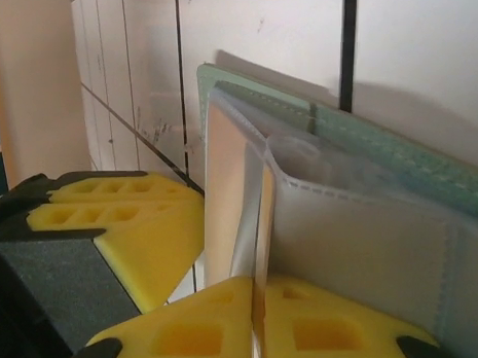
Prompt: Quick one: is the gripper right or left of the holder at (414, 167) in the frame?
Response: left

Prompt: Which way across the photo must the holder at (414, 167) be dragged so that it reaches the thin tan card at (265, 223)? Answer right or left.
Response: left

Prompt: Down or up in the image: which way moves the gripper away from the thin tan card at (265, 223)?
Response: down

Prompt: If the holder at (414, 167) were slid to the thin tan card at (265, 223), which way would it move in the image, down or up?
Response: down

